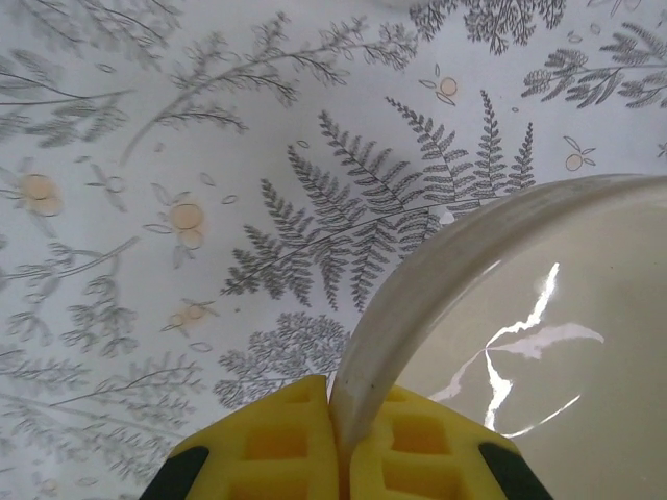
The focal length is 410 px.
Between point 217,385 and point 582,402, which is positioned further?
point 217,385

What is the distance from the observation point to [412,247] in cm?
19.1

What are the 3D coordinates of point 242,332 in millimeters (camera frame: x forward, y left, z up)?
(189, 44, -38)

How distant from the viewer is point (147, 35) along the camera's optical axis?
0.504 feet

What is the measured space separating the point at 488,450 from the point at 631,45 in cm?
20.7

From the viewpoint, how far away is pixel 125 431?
19.2cm

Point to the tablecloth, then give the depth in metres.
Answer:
[156,156], 0.165 metres

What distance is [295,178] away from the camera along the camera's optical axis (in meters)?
0.175

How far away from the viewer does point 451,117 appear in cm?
17.9

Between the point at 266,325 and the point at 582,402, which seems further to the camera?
the point at 266,325

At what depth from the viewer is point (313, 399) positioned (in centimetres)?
8.0

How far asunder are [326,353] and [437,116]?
12.2cm

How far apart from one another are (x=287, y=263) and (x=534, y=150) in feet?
0.415

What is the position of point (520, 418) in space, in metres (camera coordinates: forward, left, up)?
(0.127, -0.058, -0.053)

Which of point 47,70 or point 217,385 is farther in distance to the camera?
point 217,385

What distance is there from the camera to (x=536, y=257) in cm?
11.3

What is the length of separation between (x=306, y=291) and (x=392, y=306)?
117 mm

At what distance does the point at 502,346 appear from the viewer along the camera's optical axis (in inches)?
4.83
